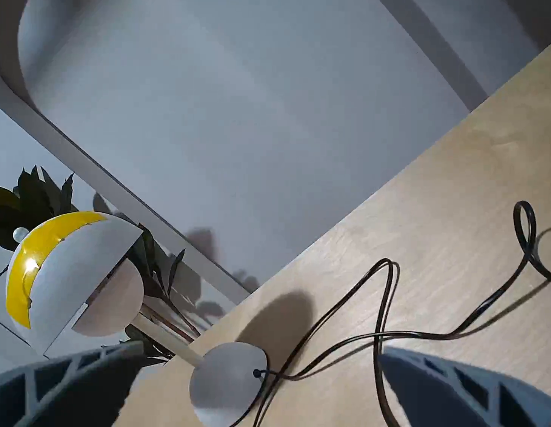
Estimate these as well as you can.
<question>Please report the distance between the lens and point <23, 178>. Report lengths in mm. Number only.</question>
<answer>1255</answer>
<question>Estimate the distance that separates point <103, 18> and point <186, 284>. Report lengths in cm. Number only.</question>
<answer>123.4</answer>
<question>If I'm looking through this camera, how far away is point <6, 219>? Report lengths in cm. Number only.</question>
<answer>125.5</answer>
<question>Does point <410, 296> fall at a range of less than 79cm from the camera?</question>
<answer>yes</answer>
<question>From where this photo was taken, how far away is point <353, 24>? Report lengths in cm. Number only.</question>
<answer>132.4</answer>
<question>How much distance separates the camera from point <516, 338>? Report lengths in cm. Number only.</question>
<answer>22.6</answer>
